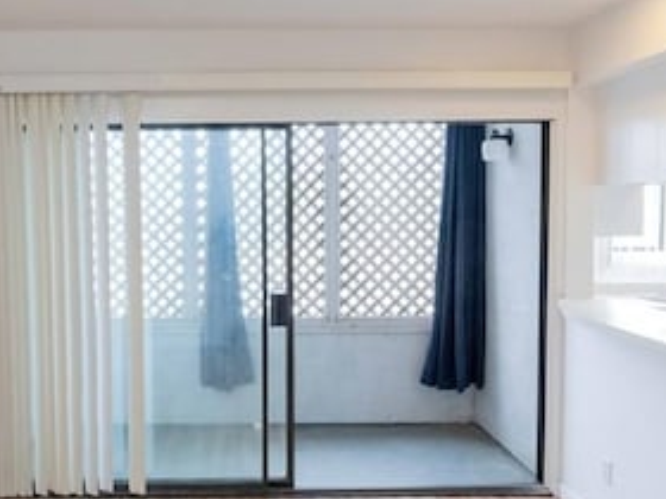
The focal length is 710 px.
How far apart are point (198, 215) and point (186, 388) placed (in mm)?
936

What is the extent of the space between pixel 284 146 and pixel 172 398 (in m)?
1.47

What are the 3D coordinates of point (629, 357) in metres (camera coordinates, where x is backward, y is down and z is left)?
(-3.22, 0.46, -1.25)

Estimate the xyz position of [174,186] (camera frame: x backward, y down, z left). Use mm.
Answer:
(-3657, -333, 846)

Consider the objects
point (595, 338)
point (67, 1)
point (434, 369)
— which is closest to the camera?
point (67, 1)

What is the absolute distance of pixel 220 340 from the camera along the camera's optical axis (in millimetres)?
3750

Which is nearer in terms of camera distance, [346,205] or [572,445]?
[572,445]

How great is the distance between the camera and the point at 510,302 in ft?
14.9

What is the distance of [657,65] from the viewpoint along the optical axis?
3.30m

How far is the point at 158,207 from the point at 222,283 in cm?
53

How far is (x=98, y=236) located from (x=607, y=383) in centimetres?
251

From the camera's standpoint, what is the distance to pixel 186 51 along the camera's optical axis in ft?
11.5

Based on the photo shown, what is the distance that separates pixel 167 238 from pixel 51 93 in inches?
36.9

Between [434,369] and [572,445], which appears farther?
[434,369]

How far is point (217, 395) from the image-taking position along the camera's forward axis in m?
3.77

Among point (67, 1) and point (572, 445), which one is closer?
point (67, 1)

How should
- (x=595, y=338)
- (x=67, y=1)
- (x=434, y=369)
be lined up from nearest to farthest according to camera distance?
1. (x=67, y=1)
2. (x=595, y=338)
3. (x=434, y=369)

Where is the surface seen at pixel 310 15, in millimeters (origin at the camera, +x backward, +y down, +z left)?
(-3293, -1086, 119)

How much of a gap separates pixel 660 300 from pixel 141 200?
263cm

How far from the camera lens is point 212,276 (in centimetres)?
372

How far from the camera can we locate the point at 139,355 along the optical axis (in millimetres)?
3519

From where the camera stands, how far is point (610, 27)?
11.2 ft

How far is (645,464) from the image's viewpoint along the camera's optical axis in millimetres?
3081
